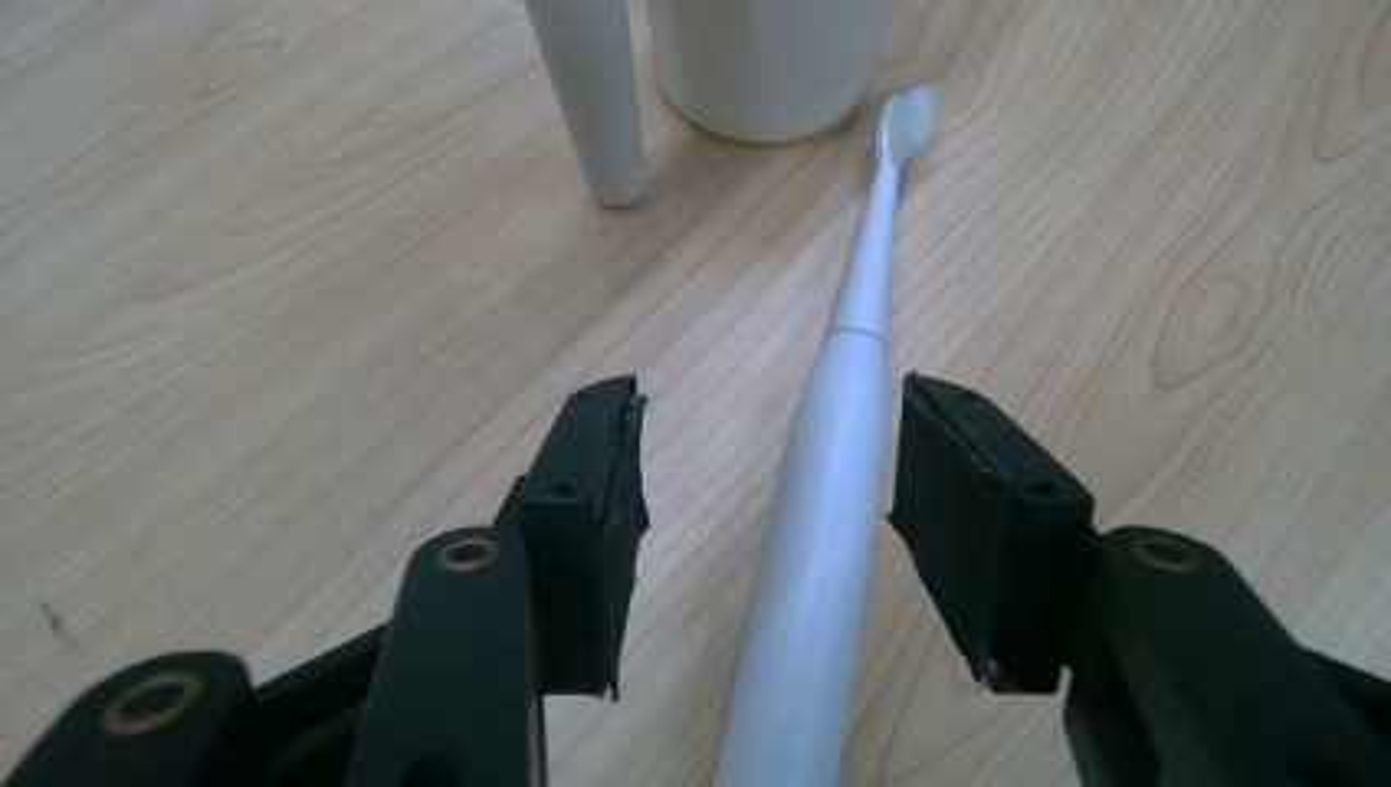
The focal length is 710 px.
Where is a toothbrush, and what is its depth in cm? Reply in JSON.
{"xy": [788, 713], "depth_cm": 15.1}
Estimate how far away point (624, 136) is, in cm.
18.2
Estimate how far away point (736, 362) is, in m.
0.195
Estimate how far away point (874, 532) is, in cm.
16.9
